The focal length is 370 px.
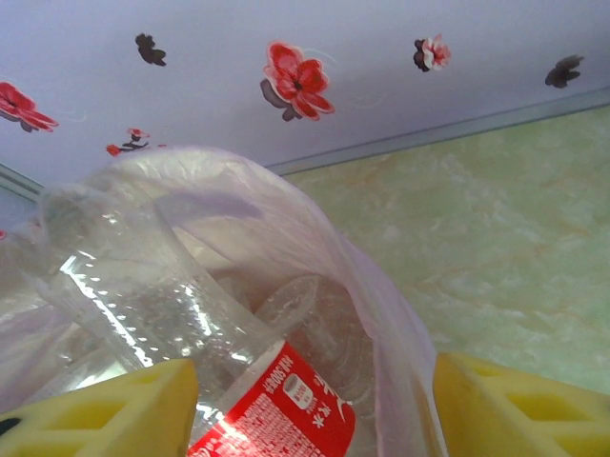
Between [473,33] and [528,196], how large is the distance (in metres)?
0.175

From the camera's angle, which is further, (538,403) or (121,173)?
(121,173)

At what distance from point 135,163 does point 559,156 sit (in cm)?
40.4

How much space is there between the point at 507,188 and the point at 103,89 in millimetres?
516

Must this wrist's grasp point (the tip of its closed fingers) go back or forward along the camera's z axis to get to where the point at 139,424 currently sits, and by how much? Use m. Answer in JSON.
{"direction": "back", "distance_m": 0.027}

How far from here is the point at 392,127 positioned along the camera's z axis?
49.5cm

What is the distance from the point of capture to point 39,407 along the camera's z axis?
6.8cm

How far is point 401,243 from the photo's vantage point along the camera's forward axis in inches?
16.52

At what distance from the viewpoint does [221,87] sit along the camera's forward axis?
467 mm

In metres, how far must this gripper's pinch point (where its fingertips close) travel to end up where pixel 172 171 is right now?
0.121

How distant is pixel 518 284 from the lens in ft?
1.140

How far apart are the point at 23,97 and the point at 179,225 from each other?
0.498 metres

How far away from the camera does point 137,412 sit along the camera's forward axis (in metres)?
0.065

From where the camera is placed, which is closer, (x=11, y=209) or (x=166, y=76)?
(x=166, y=76)

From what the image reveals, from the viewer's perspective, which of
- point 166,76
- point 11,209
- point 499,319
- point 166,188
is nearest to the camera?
point 166,188

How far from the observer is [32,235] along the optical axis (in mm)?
196

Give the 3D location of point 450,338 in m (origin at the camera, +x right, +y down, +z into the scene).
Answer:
(0.136, 0.104, 0.353)

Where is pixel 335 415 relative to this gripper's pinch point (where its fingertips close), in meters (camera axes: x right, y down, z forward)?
(0.010, 0.039, 0.057)

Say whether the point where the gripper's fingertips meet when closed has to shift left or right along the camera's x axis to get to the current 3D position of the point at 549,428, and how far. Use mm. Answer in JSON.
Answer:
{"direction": "right", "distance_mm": 36}

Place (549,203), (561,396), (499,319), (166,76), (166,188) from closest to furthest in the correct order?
1. (561,396)
2. (166,188)
3. (499,319)
4. (549,203)
5. (166,76)

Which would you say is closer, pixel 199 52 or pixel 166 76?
pixel 199 52

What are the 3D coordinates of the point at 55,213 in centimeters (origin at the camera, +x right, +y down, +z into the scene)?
(-13.1, -0.8, 19.2)

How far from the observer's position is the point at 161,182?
179mm

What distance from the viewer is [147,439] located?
0.223 ft

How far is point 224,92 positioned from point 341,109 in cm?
15.2

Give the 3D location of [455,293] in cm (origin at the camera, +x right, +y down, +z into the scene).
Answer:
(14.7, 6.4, 36.9)

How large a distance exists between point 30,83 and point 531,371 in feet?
2.208
